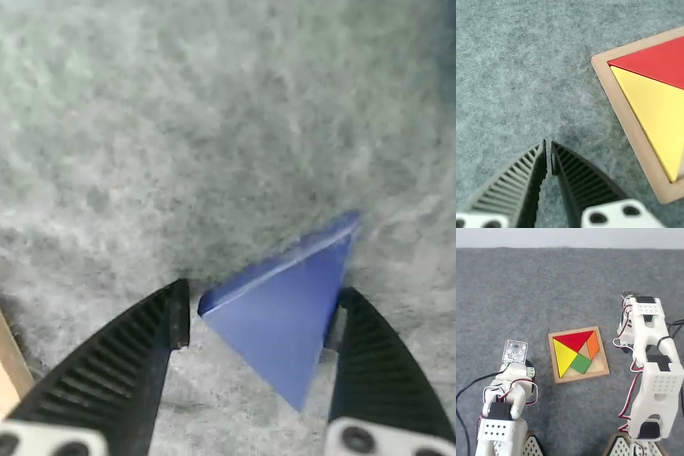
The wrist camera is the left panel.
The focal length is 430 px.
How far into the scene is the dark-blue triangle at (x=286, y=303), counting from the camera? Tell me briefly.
Approximately 4.5 inches.
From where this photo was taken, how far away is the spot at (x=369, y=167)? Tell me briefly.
About 3.7 inches.
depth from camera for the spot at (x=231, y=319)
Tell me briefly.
It's 4.5 inches away.
